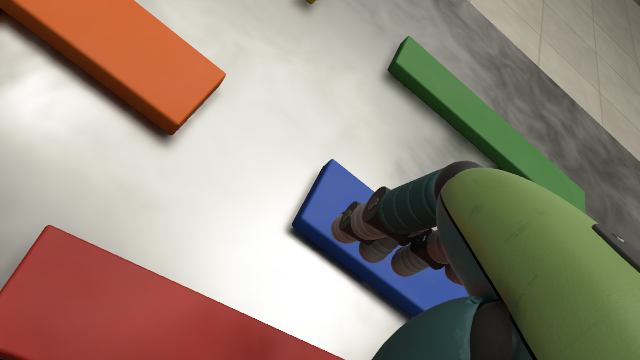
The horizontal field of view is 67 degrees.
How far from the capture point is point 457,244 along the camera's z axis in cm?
11.4

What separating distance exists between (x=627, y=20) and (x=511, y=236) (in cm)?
595.6

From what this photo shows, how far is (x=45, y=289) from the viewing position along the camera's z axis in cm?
20.4

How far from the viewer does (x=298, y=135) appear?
34.9 cm

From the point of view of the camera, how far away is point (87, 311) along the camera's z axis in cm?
20.8

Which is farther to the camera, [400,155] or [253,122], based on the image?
[400,155]

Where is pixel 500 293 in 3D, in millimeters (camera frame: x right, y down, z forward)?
(35, 22, 94)

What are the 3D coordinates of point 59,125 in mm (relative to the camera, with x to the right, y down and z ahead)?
(-138, -29, 256)

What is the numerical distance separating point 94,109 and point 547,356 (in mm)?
262

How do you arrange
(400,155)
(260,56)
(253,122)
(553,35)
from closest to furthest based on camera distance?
(253,122), (260,56), (400,155), (553,35)

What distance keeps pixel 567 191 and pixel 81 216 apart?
0.46m

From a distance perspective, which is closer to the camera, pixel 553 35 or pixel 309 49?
pixel 309 49

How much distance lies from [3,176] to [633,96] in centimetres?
446.4

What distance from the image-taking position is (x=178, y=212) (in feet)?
0.88

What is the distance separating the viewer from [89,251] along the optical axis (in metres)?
0.22

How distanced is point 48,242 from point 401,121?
0.977ft

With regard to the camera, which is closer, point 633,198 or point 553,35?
point 633,198

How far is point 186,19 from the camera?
343 millimetres

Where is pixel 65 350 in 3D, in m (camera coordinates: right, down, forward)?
(-0.104, 0.070, 0.197)

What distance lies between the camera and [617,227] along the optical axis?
0.56 m

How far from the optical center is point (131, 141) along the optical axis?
27.4 centimetres

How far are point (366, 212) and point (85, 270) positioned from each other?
0.13 meters

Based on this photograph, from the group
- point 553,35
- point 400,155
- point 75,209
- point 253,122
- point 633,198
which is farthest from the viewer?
point 553,35
